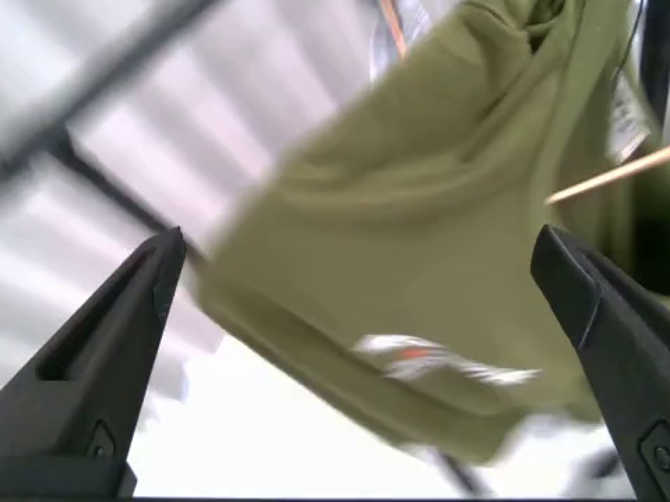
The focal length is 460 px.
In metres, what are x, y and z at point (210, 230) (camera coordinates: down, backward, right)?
(-0.055, -1.241, -0.349)

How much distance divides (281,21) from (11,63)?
0.54 meters

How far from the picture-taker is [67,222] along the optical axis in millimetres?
996

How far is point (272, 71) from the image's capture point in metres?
1.06

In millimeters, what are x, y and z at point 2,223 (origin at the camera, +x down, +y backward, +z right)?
(-57, -922, -702)

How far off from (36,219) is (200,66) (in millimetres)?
487

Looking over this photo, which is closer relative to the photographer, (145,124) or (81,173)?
(81,173)

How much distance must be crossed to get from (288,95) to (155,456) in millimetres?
1277

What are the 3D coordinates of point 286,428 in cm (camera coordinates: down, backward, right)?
(54.6, -137.8, -15.1)

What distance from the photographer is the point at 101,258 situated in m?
1.09

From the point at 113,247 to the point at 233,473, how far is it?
2.584 ft

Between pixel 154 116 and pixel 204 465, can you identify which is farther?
pixel 204 465

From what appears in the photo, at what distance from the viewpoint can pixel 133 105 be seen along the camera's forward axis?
94.9 centimetres

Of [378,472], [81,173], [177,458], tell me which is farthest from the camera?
[177,458]

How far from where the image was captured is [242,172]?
1.19 m

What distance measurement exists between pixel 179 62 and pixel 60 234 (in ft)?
1.55

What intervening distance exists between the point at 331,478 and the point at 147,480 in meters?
0.68

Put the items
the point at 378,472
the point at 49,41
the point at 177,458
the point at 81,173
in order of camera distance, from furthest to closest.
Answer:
1. the point at 177,458
2. the point at 378,472
3. the point at 49,41
4. the point at 81,173

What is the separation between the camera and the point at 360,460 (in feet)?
4.05

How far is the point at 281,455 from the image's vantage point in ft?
4.41

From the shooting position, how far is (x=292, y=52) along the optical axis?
1.06m

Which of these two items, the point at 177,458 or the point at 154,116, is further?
the point at 177,458

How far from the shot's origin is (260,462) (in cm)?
135.9
